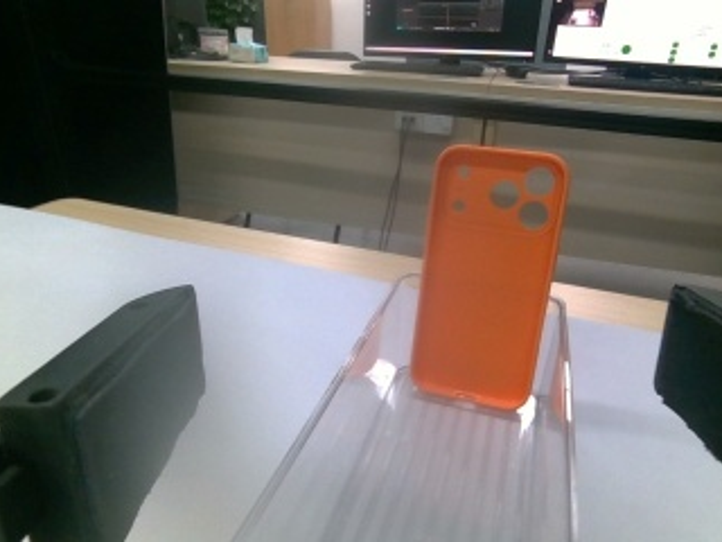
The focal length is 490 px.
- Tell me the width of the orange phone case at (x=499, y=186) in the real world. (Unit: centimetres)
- around 7.4 cm
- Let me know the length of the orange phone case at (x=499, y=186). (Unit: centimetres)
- around 15.1 cm
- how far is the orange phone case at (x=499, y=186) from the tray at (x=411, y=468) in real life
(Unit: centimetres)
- around 16.3 cm
